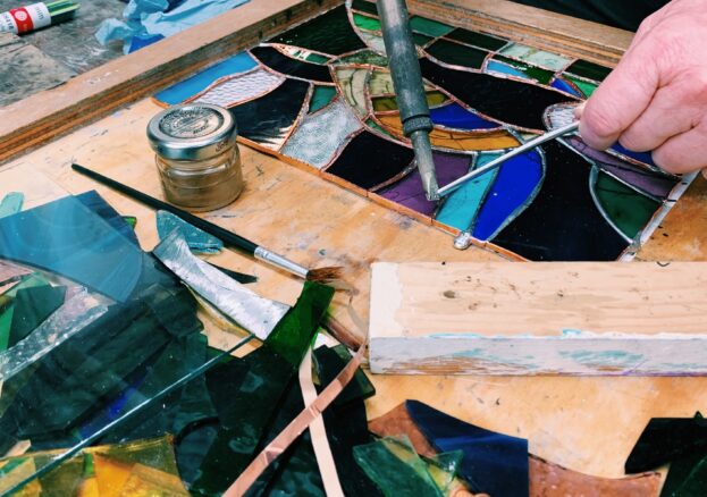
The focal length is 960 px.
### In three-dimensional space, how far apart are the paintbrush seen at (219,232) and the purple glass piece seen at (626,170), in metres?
Approx. 0.263 metres.

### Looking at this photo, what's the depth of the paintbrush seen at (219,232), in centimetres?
Approx. 56.1 centimetres.

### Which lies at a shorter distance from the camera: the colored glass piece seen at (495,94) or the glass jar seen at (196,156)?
The glass jar.

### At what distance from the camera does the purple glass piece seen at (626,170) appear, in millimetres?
Approx. 616 millimetres.

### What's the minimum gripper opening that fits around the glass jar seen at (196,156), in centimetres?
Approx. 4.9 centimetres.

